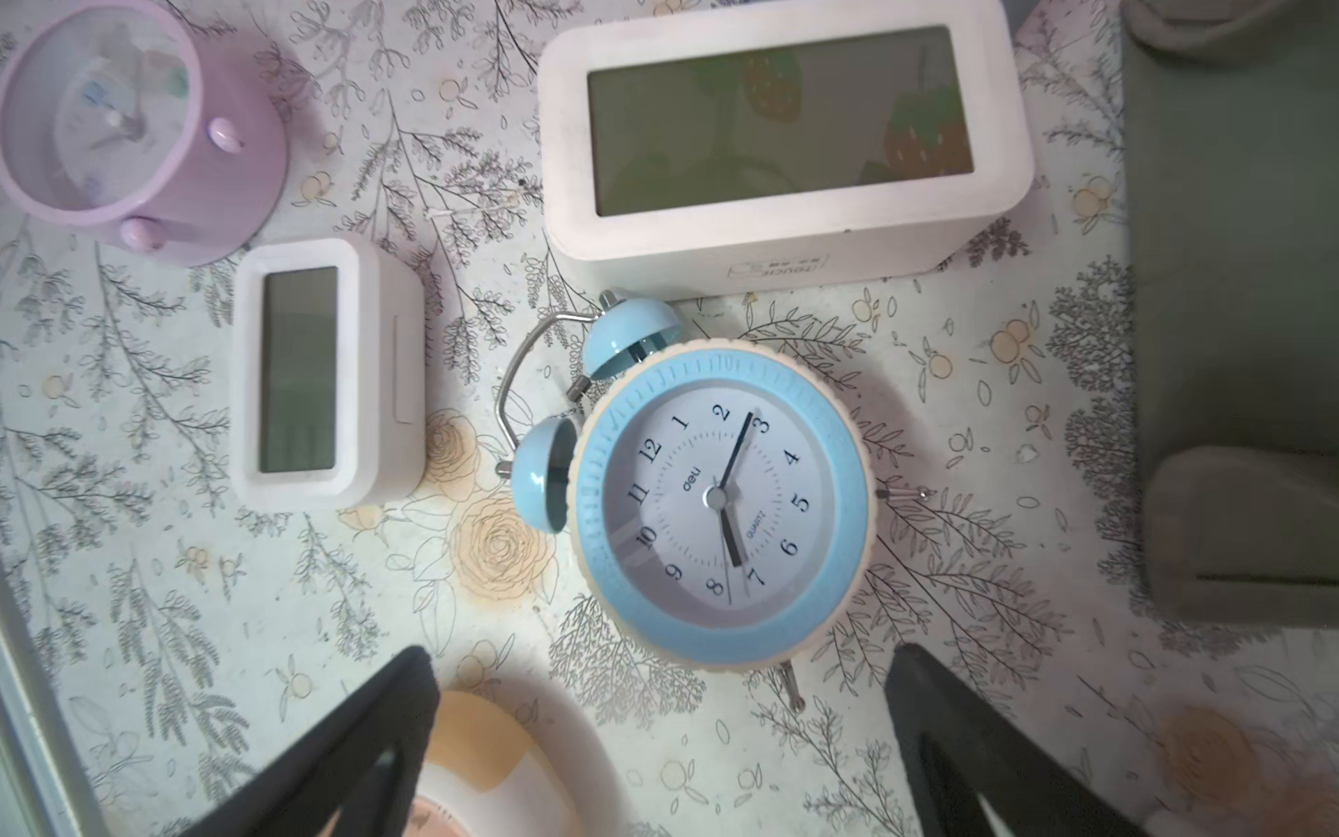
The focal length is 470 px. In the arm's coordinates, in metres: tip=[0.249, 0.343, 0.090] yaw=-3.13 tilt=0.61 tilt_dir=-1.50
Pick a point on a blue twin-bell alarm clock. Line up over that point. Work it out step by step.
Blue twin-bell alarm clock: pixel (724, 499)
Spot straight below the gripper: (668, 638)
Error right in the image ≈ 0.014 m
Error up in the image ≈ 0.033 m
Image right, in the arm's axes = (cos(yaw), sin(yaw)) = (cos(-3.13), sin(-3.13)) = (-1.000, -0.012)
Image up, in the arm's axes = (-sin(yaw), cos(yaw)) = (0.012, -1.000)
Move = error right × image right + error up × image up = 0.014 × (-1.000, -0.012) + 0.033 × (0.012, -1.000) = (-0.014, -0.033) m
Target = tip + move = (0.249, 0.343) + (-0.014, -0.033) = (0.235, 0.310) m
Distance to move = √((-0.014)² + (-0.033)²) = 0.036 m
Lined up to begin with (within 0.02 m)? 0.036 ≥ 0.02, so no
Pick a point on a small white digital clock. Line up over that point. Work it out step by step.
Small white digital clock: pixel (327, 378)
Spot straight below the gripper: (668, 638)
Error right in the image ≈ -0.115 m
Error up in the image ≈ 0.068 m
Image right, in the arm's axes = (cos(yaw), sin(yaw)) = (cos(-3.13), sin(-3.13)) = (-1.000, -0.012)
Image up, in the arm's axes = (-sin(yaw), cos(yaw)) = (0.012, -1.000)
Move = error right × image right + error up × image up = -0.115 × (-1.000, -0.012) + 0.068 × (0.012, -1.000) = (0.116, -0.067) m
Target = tip + move = (0.249, 0.343) + (0.116, -0.067) = (0.365, 0.276) m
Distance to move = √(0.116² + (-0.067)²) = 0.134 m
Lined up to begin with (within 0.02 m)? 0.134 ≥ 0.02, so no
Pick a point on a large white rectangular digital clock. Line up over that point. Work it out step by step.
Large white rectangular digital clock: pixel (782, 137)
Spot straight below the gripper: (668, 638)
Error right in the image ≈ 0.033 m
Error up in the image ≈ 0.131 m
Image right, in the arm's axes = (cos(yaw), sin(yaw)) = (cos(-3.13), sin(-3.13)) = (-1.000, -0.012)
Image up, in the arm's axes = (-sin(yaw), cos(yaw)) = (0.012, -1.000)
Move = error right × image right + error up × image up = 0.033 × (-1.000, -0.012) + 0.131 × (0.012, -1.000) = (-0.031, -0.131) m
Target = tip + move = (0.249, 0.343) + (-0.031, -0.131) = (0.218, 0.212) m
Distance to move = √((-0.031)² + (-0.131)²) = 0.135 m
Lined up to begin with (within 0.02 m)? 0.135 ≥ 0.02, so no
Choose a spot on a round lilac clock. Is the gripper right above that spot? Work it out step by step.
Round lilac clock: pixel (123, 123)
Spot straight below the gripper: (668, 638)
Error right in the image ≈ -0.203 m
Error up in the image ≈ 0.157 m
Image right, in the arm's axes = (cos(yaw), sin(yaw)) = (cos(-3.13), sin(-3.13)) = (-1.000, -0.012)
Image up, in the arm's axes = (-sin(yaw), cos(yaw)) = (0.012, -1.000)
Move = error right × image right + error up × image up = -0.203 × (-1.000, -0.012) + 0.157 × (0.012, -1.000) = (0.205, -0.155) m
Target = tip + move = (0.249, 0.343) + (0.205, -0.155) = (0.454, 0.188) m
Distance to move = √(0.205² + (-0.155)²) = 0.257 m
Lined up (within 0.02 m)? 0.257 ≥ 0.02, so no
